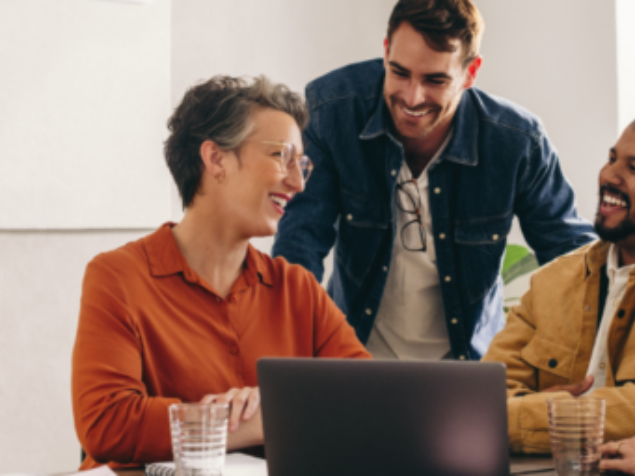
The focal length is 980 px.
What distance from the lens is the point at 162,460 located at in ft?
5.06

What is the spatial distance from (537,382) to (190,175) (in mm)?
822

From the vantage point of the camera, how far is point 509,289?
388cm

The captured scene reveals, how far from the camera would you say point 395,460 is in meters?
1.09

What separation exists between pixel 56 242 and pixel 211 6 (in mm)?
1022

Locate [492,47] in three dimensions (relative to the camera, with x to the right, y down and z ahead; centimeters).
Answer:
(70, -76, 390)

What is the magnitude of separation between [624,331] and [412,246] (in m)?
0.71

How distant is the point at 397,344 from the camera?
8.25 ft

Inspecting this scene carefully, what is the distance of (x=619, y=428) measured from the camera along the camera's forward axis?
1618mm

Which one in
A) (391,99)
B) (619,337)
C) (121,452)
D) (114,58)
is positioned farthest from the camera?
(114,58)

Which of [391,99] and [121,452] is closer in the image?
[121,452]

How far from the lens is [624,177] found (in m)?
1.95

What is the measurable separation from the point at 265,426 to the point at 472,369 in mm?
274

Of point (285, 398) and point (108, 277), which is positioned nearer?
point (285, 398)

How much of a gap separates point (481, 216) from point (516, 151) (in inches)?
7.3

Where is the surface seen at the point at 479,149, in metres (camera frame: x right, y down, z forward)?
(0.41, -0.22, 2.44)

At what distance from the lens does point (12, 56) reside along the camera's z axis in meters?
3.26

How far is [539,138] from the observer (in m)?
2.46

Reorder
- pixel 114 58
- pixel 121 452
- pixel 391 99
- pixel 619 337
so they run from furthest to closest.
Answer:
1. pixel 114 58
2. pixel 391 99
3. pixel 619 337
4. pixel 121 452

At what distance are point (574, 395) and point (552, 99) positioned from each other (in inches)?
80.4

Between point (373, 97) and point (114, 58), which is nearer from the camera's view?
point (373, 97)

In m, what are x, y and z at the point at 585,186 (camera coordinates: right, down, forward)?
(0.96, -0.18, 3.48)

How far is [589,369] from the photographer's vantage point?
1.96 metres
